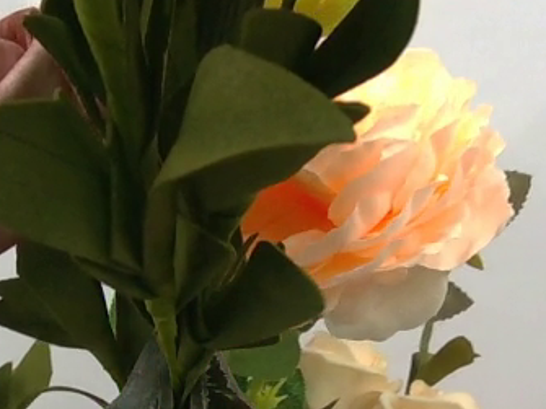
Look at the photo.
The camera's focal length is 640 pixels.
How far would I have to move to get from point x=390, y=36 to point x=507, y=266 in a straight line? In m, please. Leave out the unit.
0.665
When you look at this photo, can you tell me which of the two, point x=470, y=315 or point x=77, y=211, is positioned farther away from the camera that took it?
point x=470, y=315
Can you estimate how far point x=479, y=80 is from point x=470, y=315? In m, please. Leave out the unit.
0.250
Is point x=4, y=8 more distant from the camera than 0.3 m? Yes or no?
Yes.
